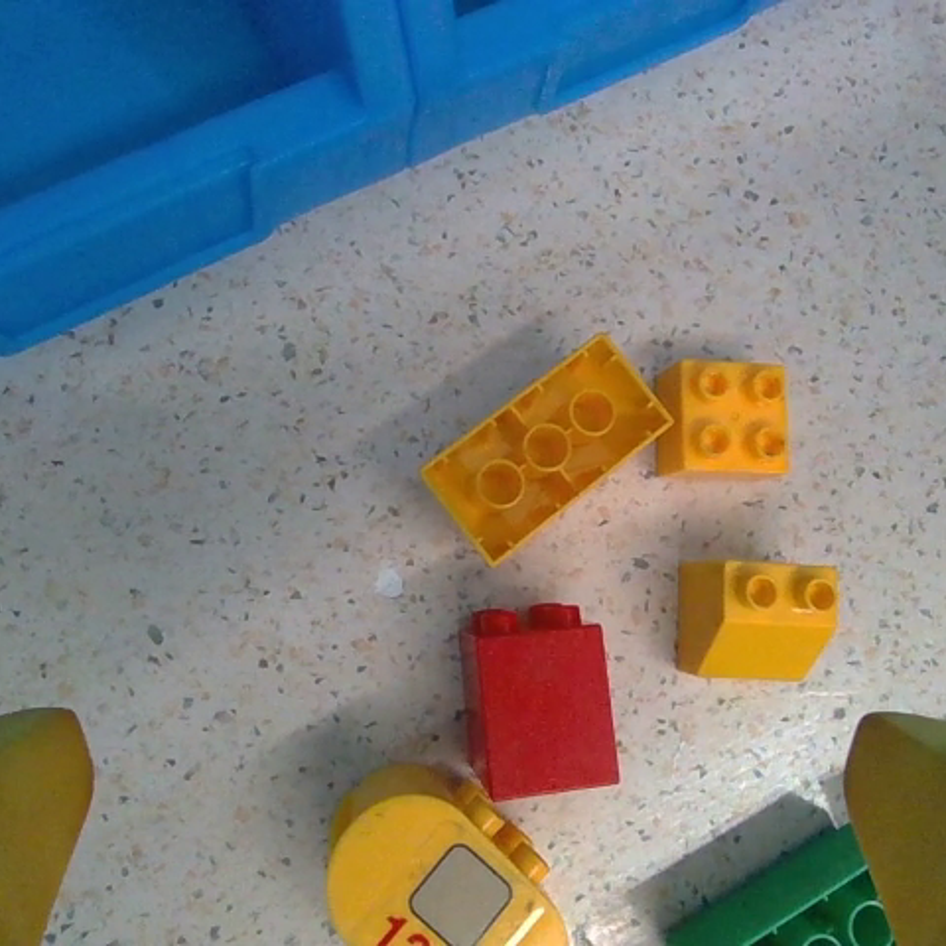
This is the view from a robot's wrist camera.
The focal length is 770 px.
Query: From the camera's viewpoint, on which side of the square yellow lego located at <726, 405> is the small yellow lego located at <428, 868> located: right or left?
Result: Left.
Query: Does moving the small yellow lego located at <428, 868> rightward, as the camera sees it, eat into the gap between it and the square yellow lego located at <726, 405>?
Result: Yes.
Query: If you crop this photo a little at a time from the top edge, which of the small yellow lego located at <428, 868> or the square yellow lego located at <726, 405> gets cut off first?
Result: The square yellow lego.
